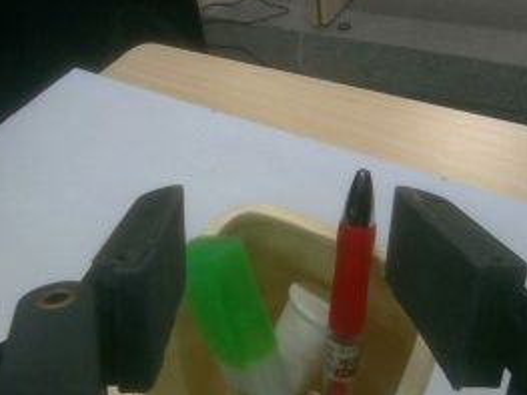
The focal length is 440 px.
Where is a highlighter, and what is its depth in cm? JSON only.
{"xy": [223, 293], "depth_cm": 12.9}
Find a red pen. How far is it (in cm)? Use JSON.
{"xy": [355, 231], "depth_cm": 9.8}
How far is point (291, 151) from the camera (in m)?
0.342
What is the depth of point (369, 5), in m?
1.811
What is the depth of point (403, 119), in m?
0.374
